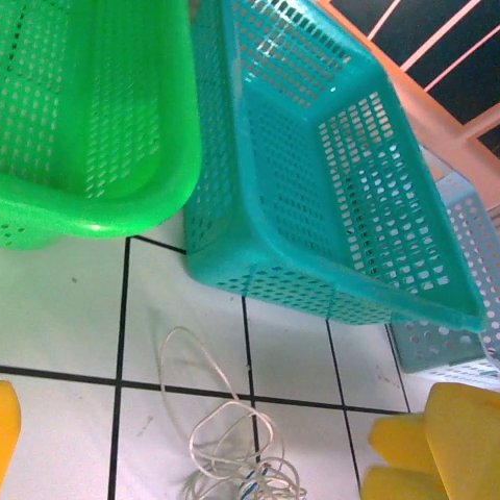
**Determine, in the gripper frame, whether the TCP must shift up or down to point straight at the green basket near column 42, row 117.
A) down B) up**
B

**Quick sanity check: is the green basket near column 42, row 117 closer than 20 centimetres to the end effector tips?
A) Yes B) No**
B

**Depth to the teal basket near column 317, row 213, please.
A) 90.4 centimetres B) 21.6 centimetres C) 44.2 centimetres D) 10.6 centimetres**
C

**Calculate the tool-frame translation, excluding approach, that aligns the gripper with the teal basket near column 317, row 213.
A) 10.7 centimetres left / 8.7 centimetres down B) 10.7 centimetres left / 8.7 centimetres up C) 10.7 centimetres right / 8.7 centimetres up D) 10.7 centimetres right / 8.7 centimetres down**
D

